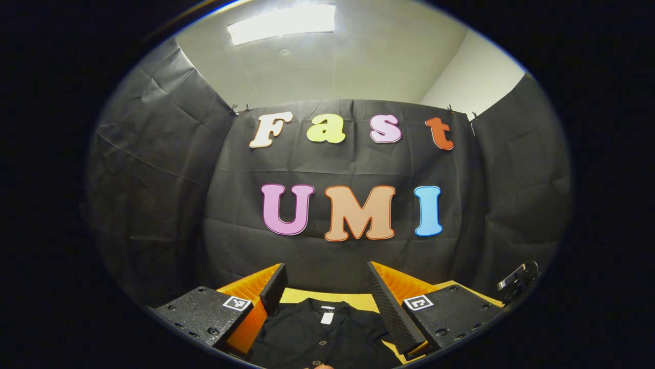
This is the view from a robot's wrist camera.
Measured from the camera, the closer of point (413, 126) and point (287, 303) is point (287, 303).
The distance from point (375, 68) to point (413, 126) is 1462 mm.
From the lens, point (312, 309) is about 442 mm away.
The range from the camera to point (259, 113) is 1053 mm.
Seen from the camera, point (378, 148) lies at a depth of 788 mm.
